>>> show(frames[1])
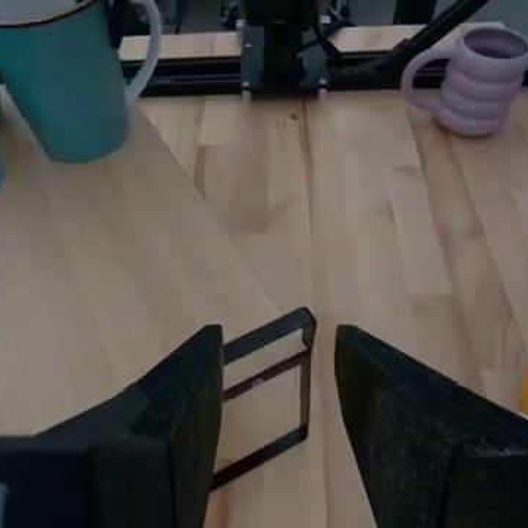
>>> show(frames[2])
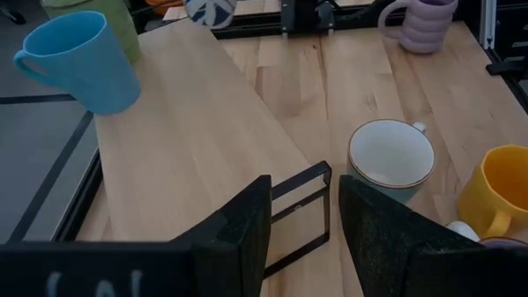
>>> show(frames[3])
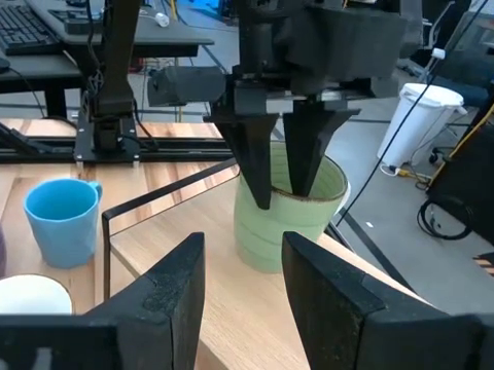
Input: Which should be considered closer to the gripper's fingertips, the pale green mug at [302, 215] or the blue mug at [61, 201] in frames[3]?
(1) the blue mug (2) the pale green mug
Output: 2
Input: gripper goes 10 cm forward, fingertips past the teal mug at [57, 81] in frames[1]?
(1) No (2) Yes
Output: 1
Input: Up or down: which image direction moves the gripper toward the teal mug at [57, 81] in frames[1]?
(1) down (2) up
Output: 2
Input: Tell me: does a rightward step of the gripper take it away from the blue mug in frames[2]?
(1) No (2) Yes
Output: 2
